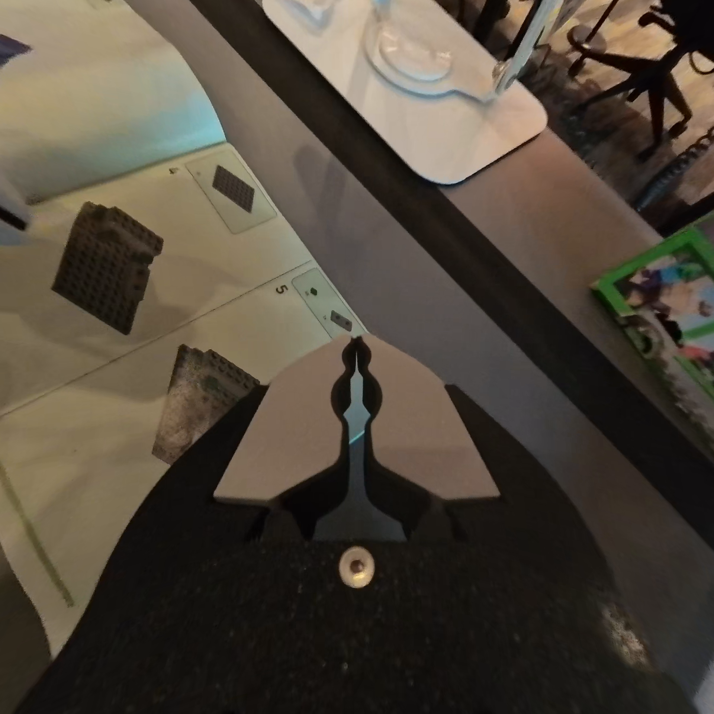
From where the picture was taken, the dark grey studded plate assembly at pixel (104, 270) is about 155 millimetres away.
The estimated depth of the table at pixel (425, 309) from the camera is 189 millimetres.
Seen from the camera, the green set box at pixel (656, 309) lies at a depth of 190 millimetres.
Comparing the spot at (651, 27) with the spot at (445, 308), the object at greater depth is the spot at (651, 27).
